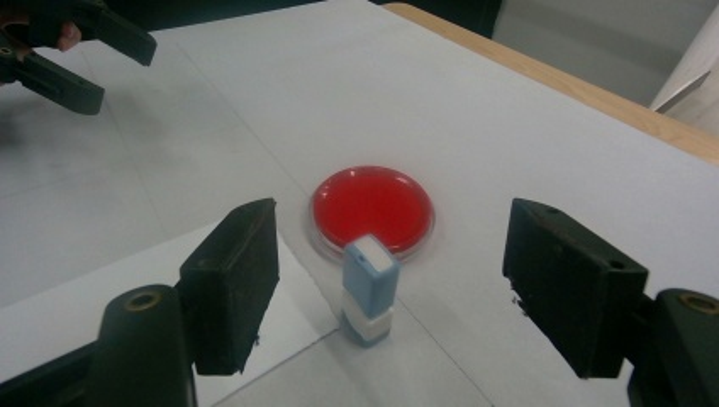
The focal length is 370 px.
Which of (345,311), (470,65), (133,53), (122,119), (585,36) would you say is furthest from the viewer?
(585,36)

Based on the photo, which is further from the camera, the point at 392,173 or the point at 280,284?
the point at 392,173

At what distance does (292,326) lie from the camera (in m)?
0.191

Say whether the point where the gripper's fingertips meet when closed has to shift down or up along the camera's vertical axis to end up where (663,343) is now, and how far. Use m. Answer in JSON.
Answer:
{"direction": "down", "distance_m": 0.016}

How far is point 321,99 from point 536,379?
0.285 metres

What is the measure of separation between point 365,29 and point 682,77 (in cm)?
155.0

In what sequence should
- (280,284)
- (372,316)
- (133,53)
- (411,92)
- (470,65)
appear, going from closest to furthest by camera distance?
(372,316)
(280,284)
(133,53)
(411,92)
(470,65)

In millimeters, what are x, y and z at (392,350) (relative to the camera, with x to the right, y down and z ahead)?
(17, 74, 185)

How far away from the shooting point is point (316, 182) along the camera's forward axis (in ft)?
0.888

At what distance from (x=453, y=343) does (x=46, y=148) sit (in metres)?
0.328

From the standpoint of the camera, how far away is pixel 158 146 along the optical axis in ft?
0.961

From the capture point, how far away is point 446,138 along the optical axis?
31.8cm

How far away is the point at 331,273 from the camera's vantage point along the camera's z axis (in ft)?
0.707

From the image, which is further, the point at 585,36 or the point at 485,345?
the point at 585,36

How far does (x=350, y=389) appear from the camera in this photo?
171 millimetres

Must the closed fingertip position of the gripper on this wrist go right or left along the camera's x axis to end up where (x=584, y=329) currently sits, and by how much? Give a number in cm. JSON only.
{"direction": "right", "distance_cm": 3.6}

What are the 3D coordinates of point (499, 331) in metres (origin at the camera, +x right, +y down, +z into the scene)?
(0.074, 0.068, 0.193)

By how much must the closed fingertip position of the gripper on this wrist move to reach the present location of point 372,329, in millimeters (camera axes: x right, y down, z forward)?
(-3, 53, 60)

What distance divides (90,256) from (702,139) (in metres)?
0.529

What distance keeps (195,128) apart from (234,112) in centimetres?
3.8

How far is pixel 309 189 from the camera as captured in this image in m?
0.266

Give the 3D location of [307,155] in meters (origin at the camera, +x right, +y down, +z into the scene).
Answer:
(-0.040, -0.038, 0.293)

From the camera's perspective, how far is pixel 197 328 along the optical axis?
0.069 meters

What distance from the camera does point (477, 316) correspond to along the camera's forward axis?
0.654 ft

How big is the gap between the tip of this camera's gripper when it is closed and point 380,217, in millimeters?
119

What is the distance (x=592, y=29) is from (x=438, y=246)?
156.5 centimetres

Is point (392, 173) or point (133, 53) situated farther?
point (133, 53)
